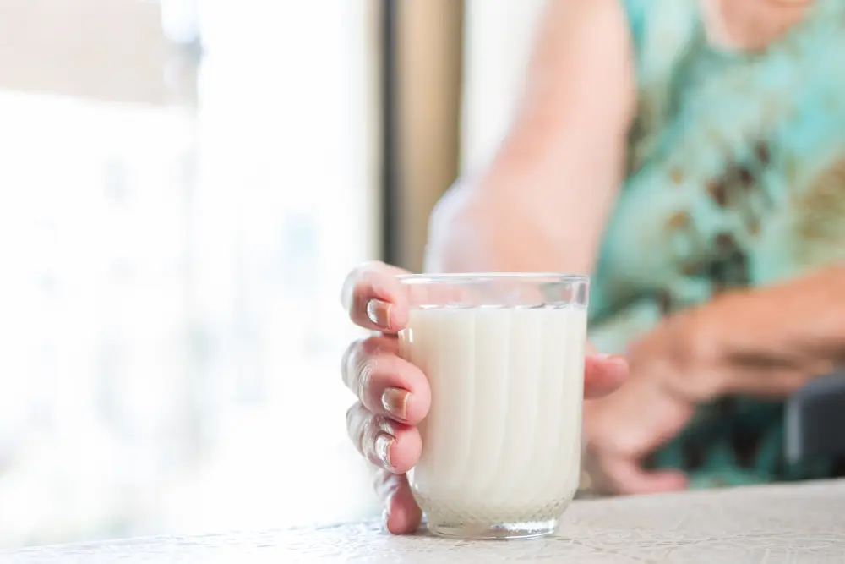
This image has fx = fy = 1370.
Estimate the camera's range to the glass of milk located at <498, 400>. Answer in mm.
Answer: ~488 mm
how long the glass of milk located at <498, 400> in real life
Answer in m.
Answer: ~0.09 m
